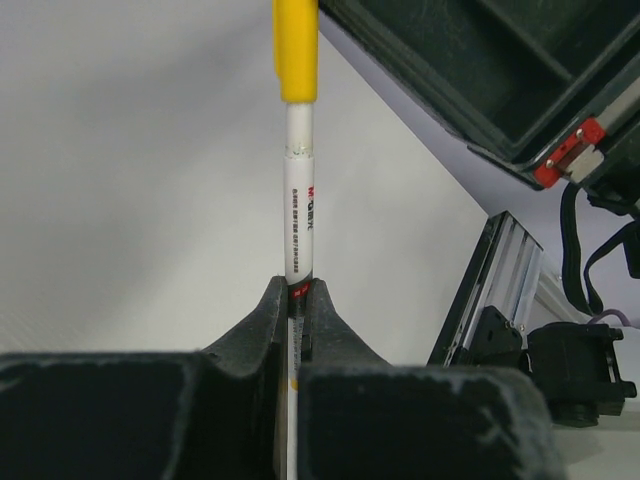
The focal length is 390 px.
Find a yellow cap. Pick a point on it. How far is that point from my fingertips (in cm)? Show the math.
Where the fingertips would meet: at (322, 292), depth ≈ 14.9 cm
Yellow cap: at (294, 15), depth ≈ 10.4 cm
Ahead = object depth - fingertip depth = 10.4 - 14.9 = -4.5 cm
Right of the fingertips ≈ -0.8 cm
Down from the fingertips ≈ -8.0 cm
Total distance = √(ahead² + right² + down²) = √((-4.5)² + (-0.8)² + (-8.0)²) = 9.2 cm
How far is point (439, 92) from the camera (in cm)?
10.4
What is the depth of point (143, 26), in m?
0.396
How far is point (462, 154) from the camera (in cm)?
60.4
